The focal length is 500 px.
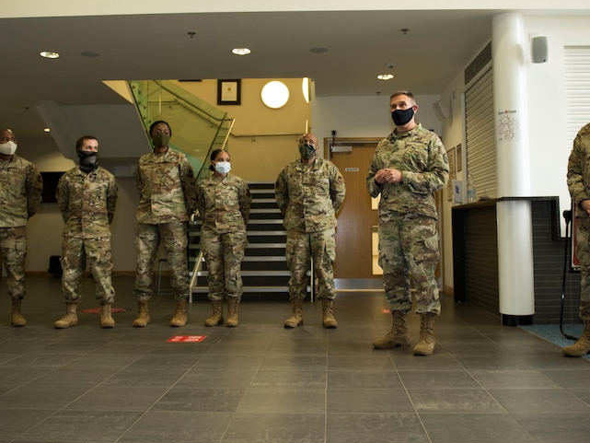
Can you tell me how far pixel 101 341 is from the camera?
4158 mm

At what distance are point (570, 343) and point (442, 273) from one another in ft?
12.2

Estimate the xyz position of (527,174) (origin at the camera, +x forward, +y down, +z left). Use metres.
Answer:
(4.74, -0.45, -2.23)

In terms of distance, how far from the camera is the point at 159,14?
4992 mm

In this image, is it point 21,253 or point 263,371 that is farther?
point 21,253

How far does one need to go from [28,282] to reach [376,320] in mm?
7723

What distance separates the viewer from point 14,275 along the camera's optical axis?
4784 mm

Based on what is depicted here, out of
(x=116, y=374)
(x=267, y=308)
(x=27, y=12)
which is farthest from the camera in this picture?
(x=267, y=308)

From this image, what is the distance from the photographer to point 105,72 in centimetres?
701

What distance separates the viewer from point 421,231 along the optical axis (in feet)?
11.6

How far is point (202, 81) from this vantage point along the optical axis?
1132cm

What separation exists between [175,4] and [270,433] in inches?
169

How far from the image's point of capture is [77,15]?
5.03 meters

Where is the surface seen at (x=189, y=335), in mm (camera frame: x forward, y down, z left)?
(4342, 982, 910)

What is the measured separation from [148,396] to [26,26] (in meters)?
4.48

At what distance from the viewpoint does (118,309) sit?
19.7 ft

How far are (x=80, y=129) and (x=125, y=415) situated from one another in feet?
26.6

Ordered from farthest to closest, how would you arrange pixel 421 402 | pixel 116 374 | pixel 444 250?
pixel 444 250 → pixel 116 374 → pixel 421 402

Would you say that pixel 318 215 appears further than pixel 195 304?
No

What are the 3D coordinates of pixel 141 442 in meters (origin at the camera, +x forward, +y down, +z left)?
(2.09, 0.91, 0.63)

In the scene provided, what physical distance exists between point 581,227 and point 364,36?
3.18 meters

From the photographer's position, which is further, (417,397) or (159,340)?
(159,340)

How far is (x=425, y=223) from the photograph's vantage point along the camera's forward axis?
3543 millimetres
